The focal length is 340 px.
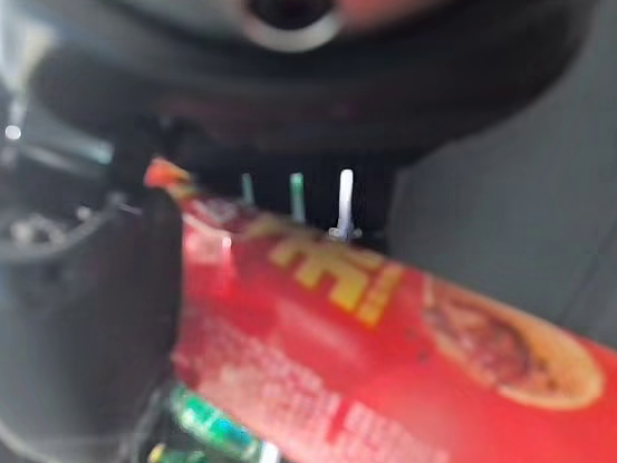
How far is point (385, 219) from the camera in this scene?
0.385 feet

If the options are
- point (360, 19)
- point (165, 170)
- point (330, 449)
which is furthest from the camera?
point (165, 170)

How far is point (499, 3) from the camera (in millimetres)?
45

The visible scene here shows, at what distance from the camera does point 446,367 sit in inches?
2.76

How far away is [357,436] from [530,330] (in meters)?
0.047

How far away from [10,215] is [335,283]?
0.204 ft

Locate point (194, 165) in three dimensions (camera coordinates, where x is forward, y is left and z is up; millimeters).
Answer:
(79, 26, 15)

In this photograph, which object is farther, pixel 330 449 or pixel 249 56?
pixel 330 449

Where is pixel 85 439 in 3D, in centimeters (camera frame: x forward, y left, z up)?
(6.7, 4.5, -4.2)

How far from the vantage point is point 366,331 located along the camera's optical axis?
74mm

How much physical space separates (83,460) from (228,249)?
0.181 feet

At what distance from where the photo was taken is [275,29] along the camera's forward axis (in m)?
0.045

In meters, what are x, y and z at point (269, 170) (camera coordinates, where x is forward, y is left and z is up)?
(0.083, 0.010, 0.015)

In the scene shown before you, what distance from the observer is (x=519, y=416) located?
2.53 inches

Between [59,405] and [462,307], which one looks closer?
[59,405]

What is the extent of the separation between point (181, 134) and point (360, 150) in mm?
33

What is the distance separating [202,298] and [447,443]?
0.199 ft

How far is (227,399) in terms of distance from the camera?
8.1 cm

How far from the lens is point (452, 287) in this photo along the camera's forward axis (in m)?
0.086

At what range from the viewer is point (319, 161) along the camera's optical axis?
70 millimetres

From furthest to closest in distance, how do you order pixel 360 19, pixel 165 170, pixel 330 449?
pixel 165 170, pixel 330 449, pixel 360 19

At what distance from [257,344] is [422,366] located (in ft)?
0.120

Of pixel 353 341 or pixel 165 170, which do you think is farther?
pixel 165 170
